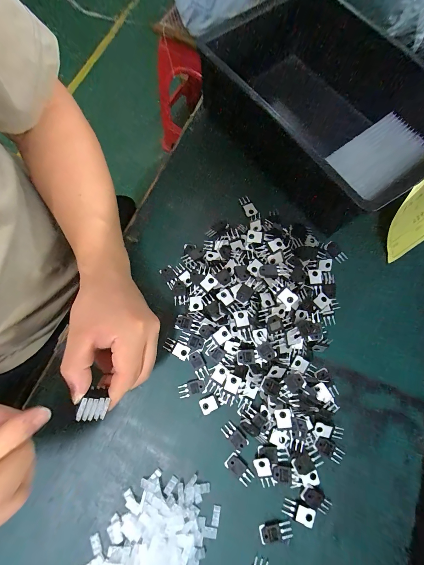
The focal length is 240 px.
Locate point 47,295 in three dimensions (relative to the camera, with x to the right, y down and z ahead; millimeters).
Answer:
(-224, 18, 323)

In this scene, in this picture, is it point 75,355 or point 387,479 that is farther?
point 387,479

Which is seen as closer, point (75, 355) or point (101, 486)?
point (75, 355)

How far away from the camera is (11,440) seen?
15.8 centimetres

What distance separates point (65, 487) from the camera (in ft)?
0.791

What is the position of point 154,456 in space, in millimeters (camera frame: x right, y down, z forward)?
(-61, 183, 250)

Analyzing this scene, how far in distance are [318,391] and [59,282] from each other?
35.8 centimetres

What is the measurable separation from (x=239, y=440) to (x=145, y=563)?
13.5cm

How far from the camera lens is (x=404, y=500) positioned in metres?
0.242

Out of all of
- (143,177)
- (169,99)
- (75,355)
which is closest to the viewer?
(75,355)

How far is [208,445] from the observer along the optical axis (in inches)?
9.94

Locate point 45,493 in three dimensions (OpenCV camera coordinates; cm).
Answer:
(-16.9, 21.4, 24.0)

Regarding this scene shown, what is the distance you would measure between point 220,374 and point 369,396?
17.0 centimetres

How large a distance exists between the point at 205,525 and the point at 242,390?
13.3 cm

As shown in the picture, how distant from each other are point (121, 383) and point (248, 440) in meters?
0.149

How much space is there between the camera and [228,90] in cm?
29.3

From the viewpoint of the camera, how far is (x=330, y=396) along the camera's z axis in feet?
0.854

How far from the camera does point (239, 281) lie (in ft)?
0.873

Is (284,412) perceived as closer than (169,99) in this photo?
Yes

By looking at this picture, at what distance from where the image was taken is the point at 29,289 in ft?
0.963

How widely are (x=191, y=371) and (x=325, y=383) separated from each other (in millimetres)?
150

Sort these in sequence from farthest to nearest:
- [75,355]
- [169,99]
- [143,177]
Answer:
[143,177] > [169,99] > [75,355]

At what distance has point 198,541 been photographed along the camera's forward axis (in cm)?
23.0
